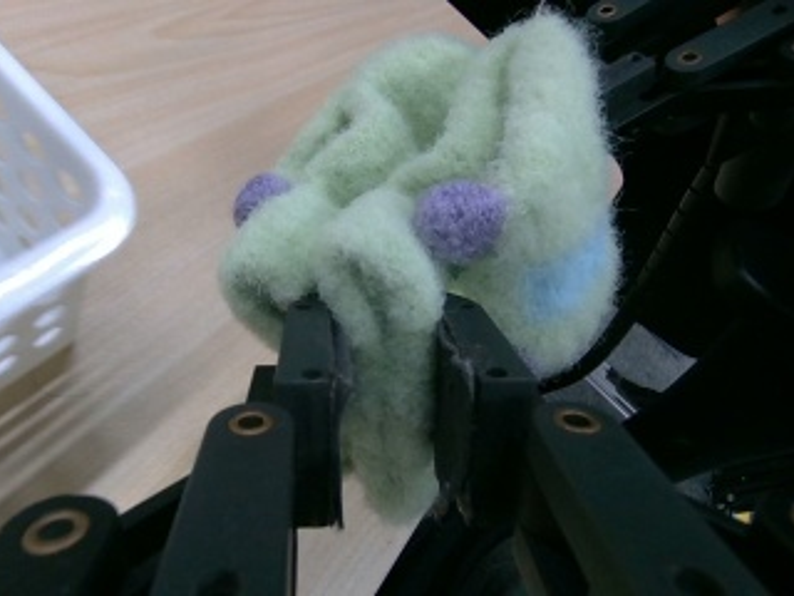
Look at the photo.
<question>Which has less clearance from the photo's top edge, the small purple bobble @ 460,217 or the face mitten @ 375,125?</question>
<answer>the face mitten</answer>
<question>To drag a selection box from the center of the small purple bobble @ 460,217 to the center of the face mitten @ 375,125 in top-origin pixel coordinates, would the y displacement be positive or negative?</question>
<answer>negative</answer>
